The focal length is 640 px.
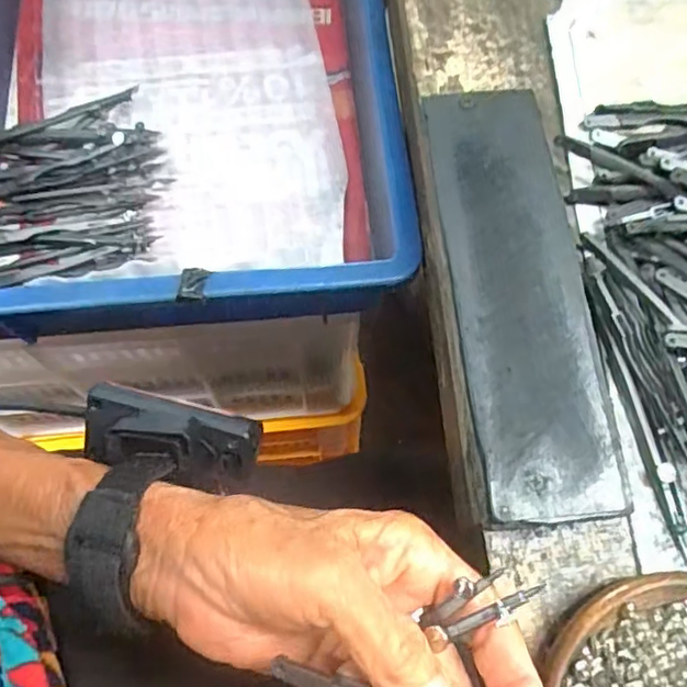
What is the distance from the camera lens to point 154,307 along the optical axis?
35.9 centimetres

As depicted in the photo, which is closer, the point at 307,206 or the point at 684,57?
the point at 684,57

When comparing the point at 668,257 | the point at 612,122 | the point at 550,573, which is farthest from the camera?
the point at 612,122

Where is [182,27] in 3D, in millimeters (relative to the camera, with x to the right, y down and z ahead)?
(-121, -237, 484)

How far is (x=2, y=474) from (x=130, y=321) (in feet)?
0.528

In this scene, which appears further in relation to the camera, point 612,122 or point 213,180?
point 213,180

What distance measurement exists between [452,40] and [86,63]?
27.5cm

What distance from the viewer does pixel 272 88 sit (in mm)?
472

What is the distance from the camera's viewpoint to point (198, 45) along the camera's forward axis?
0.481 metres

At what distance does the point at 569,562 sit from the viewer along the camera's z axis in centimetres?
25.8

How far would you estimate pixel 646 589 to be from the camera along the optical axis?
23.8cm

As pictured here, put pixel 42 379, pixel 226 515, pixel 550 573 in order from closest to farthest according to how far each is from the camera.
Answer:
pixel 226 515
pixel 550 573
pixel 42 379

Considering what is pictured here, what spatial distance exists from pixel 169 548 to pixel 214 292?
0.530 ft

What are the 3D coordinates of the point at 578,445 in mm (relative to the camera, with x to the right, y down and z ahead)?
(97, 42, 265)

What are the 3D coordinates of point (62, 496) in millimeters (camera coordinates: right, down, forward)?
(-101, 55, 231)

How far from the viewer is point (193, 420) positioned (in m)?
0.254

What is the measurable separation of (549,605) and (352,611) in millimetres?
104

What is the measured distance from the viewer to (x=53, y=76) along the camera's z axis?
1.536 ft

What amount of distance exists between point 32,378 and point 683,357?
17.85 inches

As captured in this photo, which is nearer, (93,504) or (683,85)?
(93,504)

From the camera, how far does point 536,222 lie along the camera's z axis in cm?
30.6

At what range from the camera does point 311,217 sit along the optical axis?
0.432m

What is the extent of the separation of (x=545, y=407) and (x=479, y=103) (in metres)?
0.162
